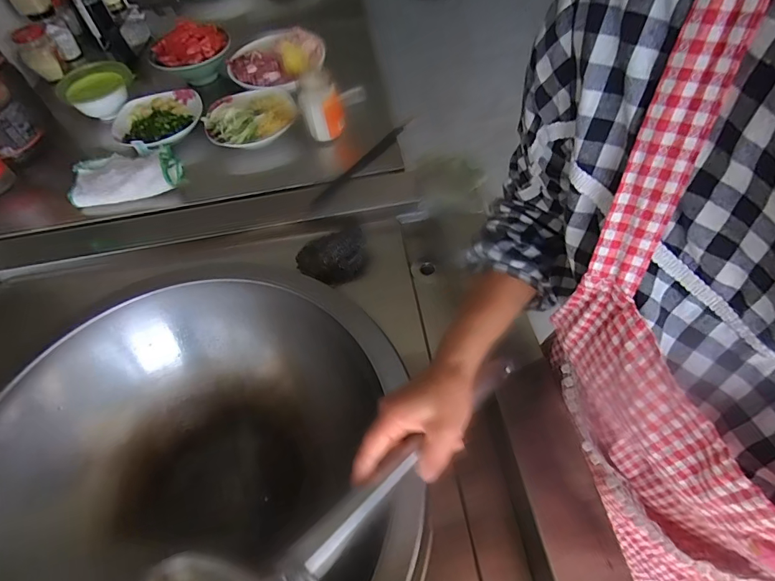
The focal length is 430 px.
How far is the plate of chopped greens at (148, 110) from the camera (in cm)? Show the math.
Endpoints: (111, 132), (202, 108)
True span ~ 18.4 cm
Span in the image = sqrt((202 - 111)**2 + (132 - 108)**2) = 94 px
Depth = focal length * true span / span in the image = 430 * 18.4 / 94 = 84.2 cm
